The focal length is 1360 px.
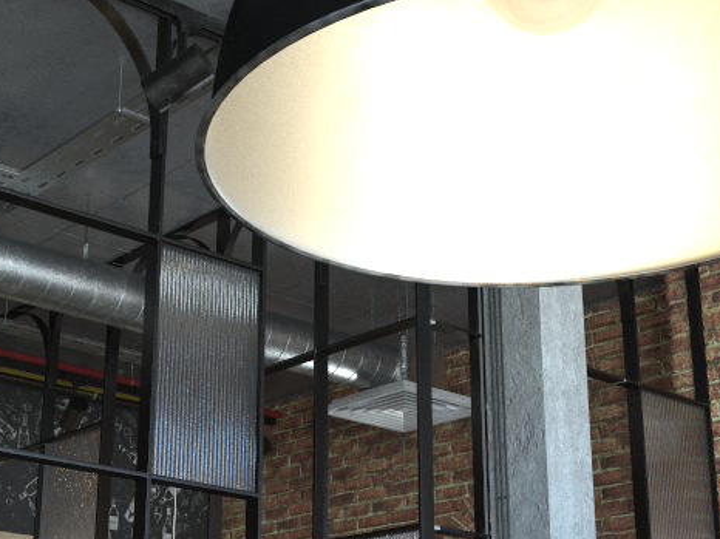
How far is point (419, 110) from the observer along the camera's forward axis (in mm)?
1268

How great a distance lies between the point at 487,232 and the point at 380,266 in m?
0.11

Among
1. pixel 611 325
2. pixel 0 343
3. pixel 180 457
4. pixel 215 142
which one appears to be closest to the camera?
pixel 215 142

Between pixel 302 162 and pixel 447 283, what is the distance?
179 millimetres

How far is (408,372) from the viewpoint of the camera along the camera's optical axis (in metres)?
5.49

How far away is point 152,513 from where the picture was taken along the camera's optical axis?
6.96m

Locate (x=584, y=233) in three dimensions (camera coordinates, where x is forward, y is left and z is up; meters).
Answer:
(1.26, -0.20, 0.03)

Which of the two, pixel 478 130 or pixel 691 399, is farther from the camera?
pixel 691 399

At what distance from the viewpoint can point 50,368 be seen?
5398mm

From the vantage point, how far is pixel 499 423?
389 cm

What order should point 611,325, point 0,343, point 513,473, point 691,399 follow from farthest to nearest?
point 0,343, point 611,325, point 691,399, point 513,473

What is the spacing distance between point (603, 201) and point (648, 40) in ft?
0.48

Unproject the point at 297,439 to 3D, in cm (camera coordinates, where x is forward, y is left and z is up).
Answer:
(693, 32, -87)

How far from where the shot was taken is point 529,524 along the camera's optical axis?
3.73m

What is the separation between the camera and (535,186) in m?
1.28

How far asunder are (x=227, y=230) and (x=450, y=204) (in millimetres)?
3514

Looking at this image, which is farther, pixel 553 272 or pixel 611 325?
pixel 611 325

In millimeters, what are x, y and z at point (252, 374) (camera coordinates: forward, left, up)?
(3407, 270, -264)

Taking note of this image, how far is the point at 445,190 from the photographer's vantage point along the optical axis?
1.27 metres

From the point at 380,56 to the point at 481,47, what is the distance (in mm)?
97

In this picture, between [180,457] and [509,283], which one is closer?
[509,283]

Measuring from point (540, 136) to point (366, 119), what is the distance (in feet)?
0.54

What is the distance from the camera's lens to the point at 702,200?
1.22m
